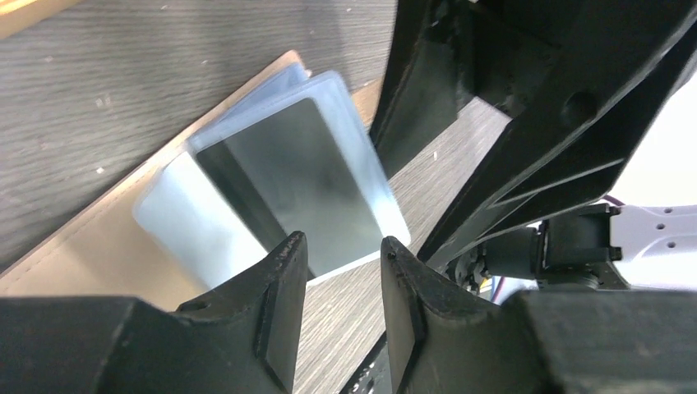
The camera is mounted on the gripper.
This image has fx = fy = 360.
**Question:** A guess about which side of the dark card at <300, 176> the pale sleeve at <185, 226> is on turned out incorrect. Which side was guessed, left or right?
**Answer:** right

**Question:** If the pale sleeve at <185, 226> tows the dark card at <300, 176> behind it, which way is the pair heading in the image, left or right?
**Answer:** left

